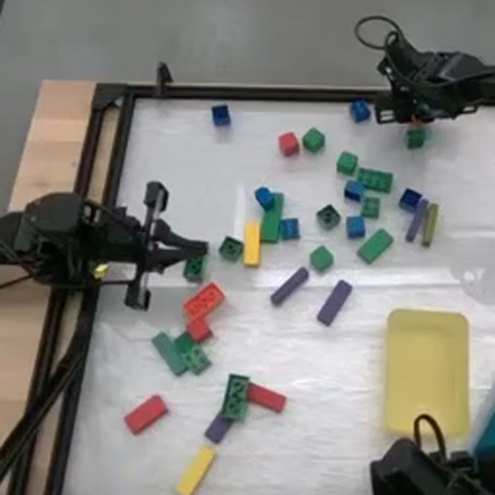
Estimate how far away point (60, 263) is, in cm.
91.4
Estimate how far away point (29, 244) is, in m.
0.86
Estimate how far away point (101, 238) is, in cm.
86.1
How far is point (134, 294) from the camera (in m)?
0.84
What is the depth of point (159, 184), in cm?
88.2
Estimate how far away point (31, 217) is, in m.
0.80
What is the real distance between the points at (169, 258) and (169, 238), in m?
0.03
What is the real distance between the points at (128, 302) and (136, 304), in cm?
1.1
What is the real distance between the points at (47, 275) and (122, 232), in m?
0.20
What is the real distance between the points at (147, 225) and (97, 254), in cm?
7.8
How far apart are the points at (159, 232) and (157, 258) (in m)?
0.04
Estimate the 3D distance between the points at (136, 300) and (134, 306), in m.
0.008
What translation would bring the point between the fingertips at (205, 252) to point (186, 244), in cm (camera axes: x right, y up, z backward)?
-2.6, 1.2, 0.7
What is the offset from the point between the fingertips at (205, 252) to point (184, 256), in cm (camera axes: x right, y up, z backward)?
-2.8, -0.4, 1.2
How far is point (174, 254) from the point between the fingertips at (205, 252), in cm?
4.3
